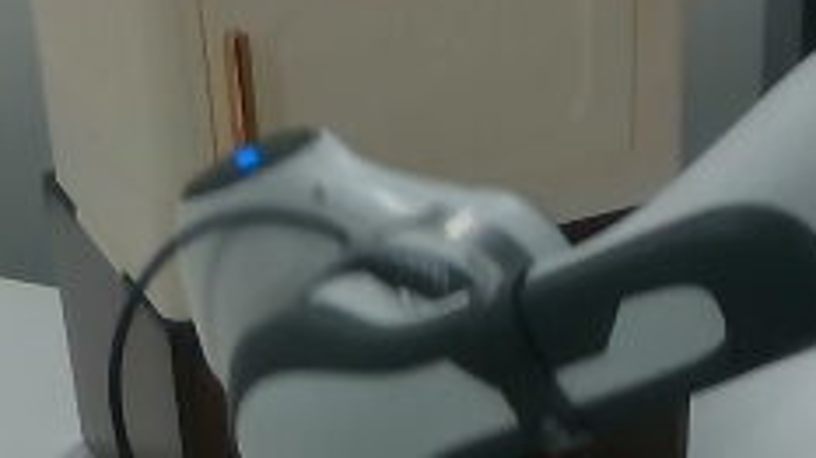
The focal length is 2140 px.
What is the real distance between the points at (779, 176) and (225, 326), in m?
0.29
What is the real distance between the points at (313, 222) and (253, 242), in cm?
2.6
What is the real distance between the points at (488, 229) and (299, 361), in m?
0.11
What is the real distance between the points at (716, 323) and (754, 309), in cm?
1.4
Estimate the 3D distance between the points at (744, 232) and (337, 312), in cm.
17.1
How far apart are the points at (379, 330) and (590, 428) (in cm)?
8.7
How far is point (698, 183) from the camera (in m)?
0.72
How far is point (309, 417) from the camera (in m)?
0.80
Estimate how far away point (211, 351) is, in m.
0.93
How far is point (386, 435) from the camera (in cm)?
78.8
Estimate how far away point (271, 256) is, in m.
0.89
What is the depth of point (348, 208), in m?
0.88
